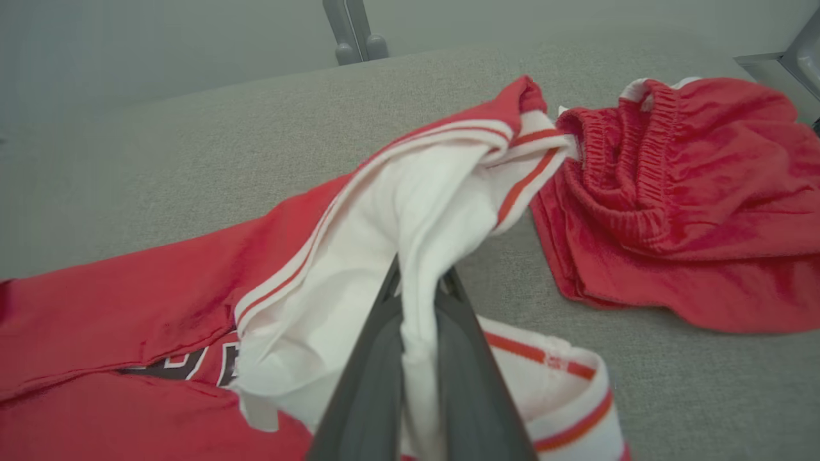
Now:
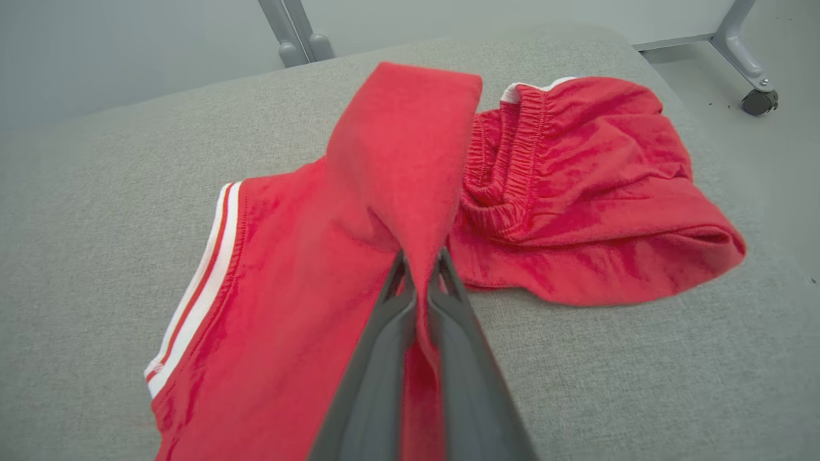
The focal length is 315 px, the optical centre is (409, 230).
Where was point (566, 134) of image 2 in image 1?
[694, 138]
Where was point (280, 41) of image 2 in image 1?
[338, 41]
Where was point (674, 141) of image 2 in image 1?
[816, 153]
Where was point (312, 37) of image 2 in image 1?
[370, 38]
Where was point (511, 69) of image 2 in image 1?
[608, 70]
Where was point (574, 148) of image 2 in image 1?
[712, 153]
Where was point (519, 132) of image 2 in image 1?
[650, 131]
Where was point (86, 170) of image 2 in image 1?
[153, 152]
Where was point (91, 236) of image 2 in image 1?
[157, 219]
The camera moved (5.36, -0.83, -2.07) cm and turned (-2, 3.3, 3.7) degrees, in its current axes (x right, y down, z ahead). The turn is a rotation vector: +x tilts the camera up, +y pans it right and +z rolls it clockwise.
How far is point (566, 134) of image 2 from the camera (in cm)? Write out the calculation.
Match in image 1: (694, 138)
Lens distortion: too large to triangulate
Depth by eye ≈ 21.3 cm
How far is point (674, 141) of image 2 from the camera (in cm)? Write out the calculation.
Match in image 1: (816, 153)
Lens distortion: too large to triangulate
Depth by eye ≈ 19.9 cm
